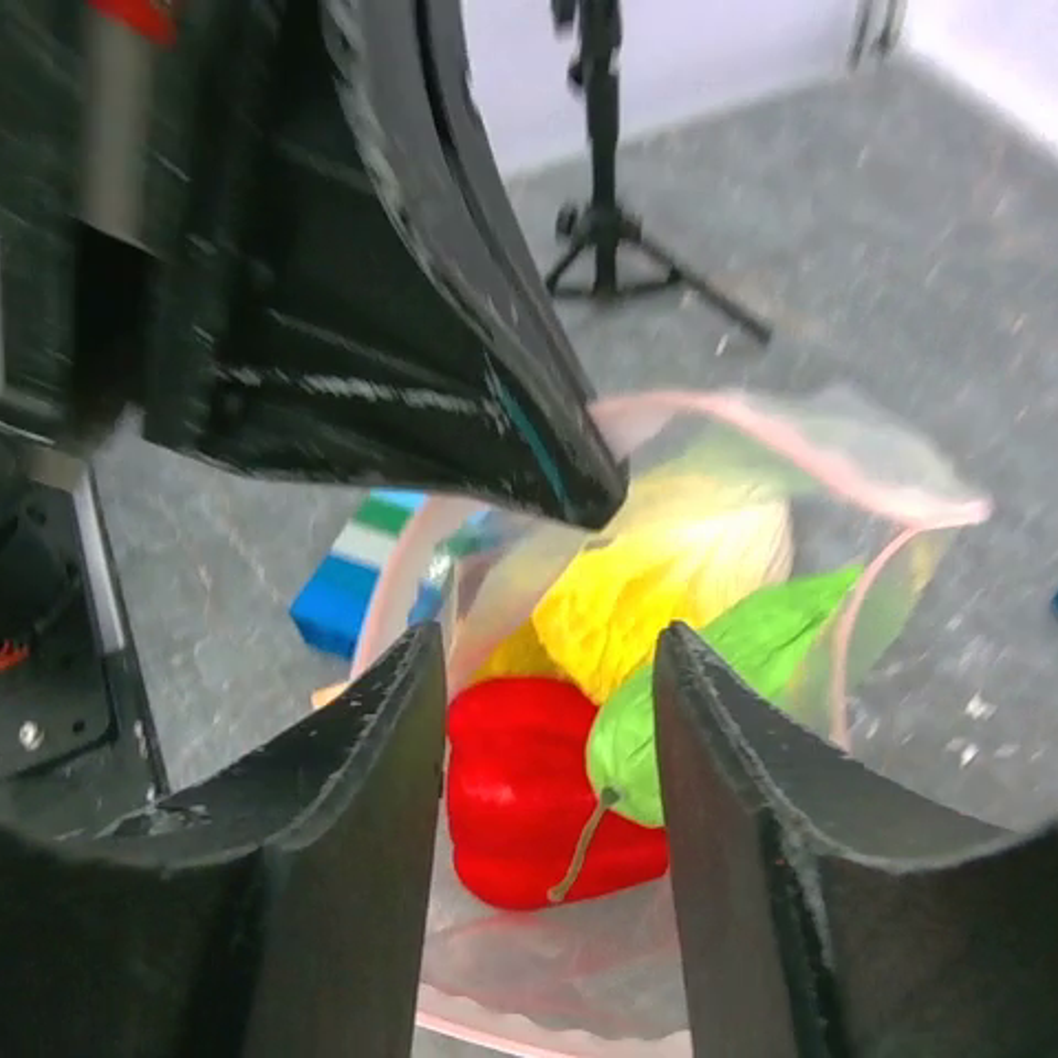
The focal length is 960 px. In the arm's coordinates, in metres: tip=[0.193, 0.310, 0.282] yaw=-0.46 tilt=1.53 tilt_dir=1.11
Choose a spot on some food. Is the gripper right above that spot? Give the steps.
Food: pixel (523, 805)
Spot straight below the gripper: (592, 1004)
Error right in the picture: about -0.019 m
Error up in the picture: about 0.035 m
Picture right, in the arm's axes = (cos(yaw), sin(yaw)) = (cos(-0.46), sin(-0.46)) = (0.896, -0.444)
Picture up, in the arm's axes = (-sin(yaw), cos(yaw)) = (0.444, 0.896)
Move = error right * picture right + error up * picture up = -0.019 * (0.896, -0.444) + 0.035 * (0.444, 0.896) = (-0.001, 0.040) m
New position = tip + move = (0.193, 0.310) + (-0.001, 0.040) = (0.192, 0.350) m
Length of the move = sqrt((-0.001)^2 + 0.040^2) = 0.040 m
Lined up (within 0.02 m)? 0.040 >= 0.02, so no
